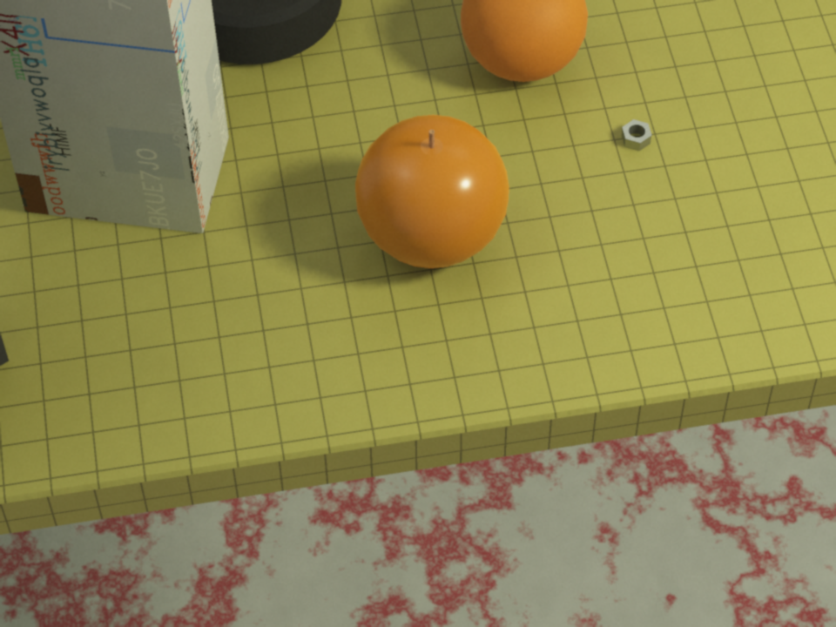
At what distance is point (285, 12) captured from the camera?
3.365 ft

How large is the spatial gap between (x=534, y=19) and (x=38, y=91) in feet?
0.78

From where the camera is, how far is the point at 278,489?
3.088ft

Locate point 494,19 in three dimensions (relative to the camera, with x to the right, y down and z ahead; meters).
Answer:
(0.036, -0.140, 1.003)

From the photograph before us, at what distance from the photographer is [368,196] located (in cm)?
94.3

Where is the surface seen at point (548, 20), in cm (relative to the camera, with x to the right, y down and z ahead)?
(6.2, -13.9, 100.0)

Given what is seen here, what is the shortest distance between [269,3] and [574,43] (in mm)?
150

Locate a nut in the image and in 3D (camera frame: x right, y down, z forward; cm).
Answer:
[638,130], at (10.7, -8.9, 102.1)

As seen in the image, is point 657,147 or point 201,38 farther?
point 657,147

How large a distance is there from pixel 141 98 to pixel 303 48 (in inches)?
6.03

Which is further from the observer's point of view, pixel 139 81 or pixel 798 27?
pixel 798 27

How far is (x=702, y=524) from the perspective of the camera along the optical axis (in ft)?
6.12

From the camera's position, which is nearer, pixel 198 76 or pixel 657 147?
pixel 198 76

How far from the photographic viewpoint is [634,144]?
1014 mm

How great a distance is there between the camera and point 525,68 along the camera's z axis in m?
1.01

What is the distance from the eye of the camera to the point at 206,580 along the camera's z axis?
6.035 feet

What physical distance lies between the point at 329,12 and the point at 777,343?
11.07 inches

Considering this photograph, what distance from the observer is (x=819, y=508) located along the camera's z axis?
1.88 meters
